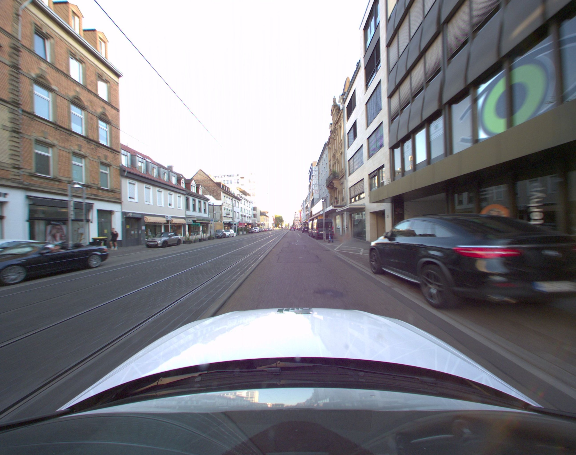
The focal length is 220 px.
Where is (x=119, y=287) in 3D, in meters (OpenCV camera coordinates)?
(-4.46, 1.56, 5.58)

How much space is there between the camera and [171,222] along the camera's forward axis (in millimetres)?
28656

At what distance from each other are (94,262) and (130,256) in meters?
5.79

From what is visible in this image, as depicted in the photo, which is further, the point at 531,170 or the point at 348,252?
the point at 348,252

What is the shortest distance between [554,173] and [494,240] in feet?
15.4

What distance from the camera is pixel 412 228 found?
4916mm

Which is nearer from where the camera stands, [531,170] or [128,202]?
[531,170]

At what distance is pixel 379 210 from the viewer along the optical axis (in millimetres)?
17170

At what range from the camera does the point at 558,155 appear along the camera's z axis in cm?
508

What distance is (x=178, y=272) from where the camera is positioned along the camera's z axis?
24.2 ft

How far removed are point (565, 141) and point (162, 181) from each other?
32.3m

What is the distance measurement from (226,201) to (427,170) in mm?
50236

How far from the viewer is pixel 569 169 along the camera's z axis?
5.54m

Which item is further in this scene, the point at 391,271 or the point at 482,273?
the point at 391,271

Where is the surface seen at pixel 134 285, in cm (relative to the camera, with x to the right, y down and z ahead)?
(-423, 157, 579)

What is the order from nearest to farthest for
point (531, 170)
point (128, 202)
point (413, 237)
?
1. point (413, 237)
2. point (531, 170)
3. point (128, 202)

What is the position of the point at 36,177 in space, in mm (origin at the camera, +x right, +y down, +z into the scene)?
(-16318, -3048, 13751)

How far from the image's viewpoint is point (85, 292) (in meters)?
5.24

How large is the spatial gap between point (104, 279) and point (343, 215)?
2636 centimetres

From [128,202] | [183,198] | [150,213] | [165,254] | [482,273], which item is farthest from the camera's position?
[183,198]

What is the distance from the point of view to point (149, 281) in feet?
20.1

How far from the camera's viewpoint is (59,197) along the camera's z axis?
49.6ft

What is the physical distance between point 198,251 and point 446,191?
46.8 feet
